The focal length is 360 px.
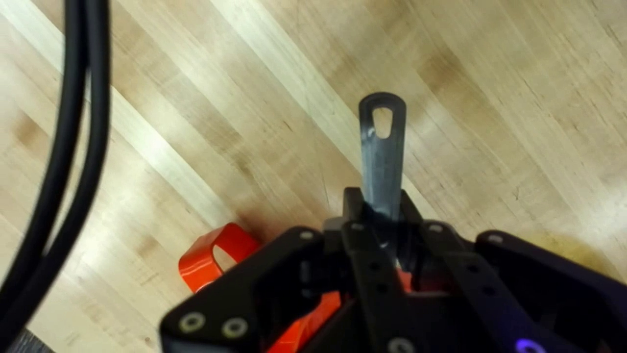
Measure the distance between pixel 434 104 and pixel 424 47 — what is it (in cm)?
4.0

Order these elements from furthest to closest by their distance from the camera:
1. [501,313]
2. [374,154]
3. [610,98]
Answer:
[610,98] > [374,154] > [501,313]

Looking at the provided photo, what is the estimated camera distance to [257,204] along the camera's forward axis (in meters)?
0.303

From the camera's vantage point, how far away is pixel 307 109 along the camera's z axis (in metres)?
0.273

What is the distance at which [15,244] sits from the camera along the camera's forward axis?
1.107 ft

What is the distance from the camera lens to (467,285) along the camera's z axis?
9.1 centimetres

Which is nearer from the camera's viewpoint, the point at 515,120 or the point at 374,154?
the point at 374,154

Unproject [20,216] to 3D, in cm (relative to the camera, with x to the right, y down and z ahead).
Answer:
(-26.8, 3.7, 32.8)

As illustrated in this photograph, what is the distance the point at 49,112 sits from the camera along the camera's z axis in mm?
292

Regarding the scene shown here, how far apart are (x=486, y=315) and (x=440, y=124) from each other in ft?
0.679

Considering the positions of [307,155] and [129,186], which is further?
[129,186]

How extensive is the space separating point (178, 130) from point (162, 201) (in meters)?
0.066

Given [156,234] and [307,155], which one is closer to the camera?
[307,155]

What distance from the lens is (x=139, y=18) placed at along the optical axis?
10.30 inches

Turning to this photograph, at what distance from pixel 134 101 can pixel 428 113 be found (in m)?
0.226

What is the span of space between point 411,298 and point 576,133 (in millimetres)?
238

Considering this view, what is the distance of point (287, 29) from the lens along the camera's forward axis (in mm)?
256

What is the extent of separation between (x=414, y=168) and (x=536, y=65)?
0.348 ft

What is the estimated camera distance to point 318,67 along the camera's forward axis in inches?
10.31

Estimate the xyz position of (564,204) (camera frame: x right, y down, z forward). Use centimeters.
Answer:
(19.0, 2.1, 27.3)

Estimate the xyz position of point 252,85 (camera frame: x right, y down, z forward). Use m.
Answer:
(-0.046, -0.069, 0.271)

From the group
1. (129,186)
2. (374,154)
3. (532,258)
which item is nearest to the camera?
(532,258)

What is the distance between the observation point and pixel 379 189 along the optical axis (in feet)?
0.476
